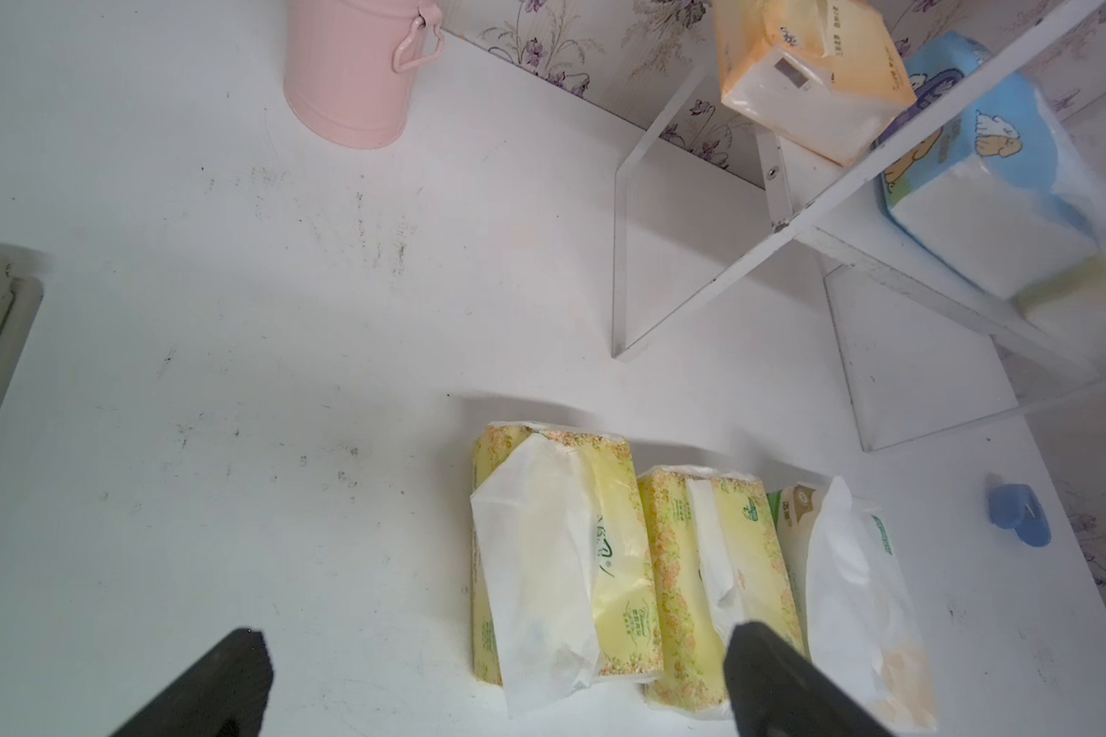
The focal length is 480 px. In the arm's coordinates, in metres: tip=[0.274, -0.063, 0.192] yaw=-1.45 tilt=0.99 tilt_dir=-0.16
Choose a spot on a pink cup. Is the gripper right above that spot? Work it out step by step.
Pink cup: at (360, 21)
Going straight down, the gripper lands at: (361, 639)
Gap right in the picture: about -0.054 m
Gap up in the picture: about 0.308 m
Picture right, in the arm's axes = (cos(yaw), sin(yaw)) = (cos(-1.45), sin(-1.45)) = (0.121, -0.993)
Picture up, in the arm's axes = (-sin(yaw), cos(yaw)) = (0.993, 0.121)
Move = gap right * picture right + gap up * picture up = -0.054 * (0.121, -0.993) + 0.308 * (0.993, 0.121) = (0.299, 0.091) m
New position = tip + move = (0.274, -0.063) + (0.299, 0.091) = (0.573, 0.028) m
Distance to move = sqrt(0.299^2 + 0.091^2) = 0.313 m
Lined up (within 0.02 m)? 0.313 >= 0.02, so no
